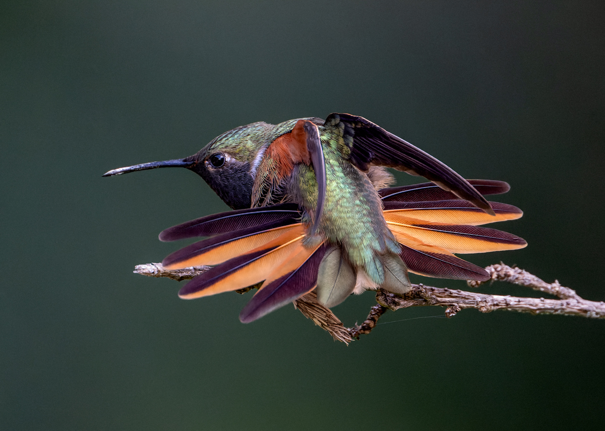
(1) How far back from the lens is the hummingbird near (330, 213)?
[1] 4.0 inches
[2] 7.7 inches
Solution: 1
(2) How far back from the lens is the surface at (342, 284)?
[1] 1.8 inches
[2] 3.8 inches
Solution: 2
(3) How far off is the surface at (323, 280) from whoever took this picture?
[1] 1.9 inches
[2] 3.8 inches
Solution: 2
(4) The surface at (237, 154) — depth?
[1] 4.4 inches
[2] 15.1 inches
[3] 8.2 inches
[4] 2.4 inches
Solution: 1
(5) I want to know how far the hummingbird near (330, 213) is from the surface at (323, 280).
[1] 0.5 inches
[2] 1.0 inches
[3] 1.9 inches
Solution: 1
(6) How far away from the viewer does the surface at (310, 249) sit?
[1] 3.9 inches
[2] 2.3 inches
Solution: 1
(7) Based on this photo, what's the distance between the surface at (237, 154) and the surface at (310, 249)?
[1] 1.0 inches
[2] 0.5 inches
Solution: 1
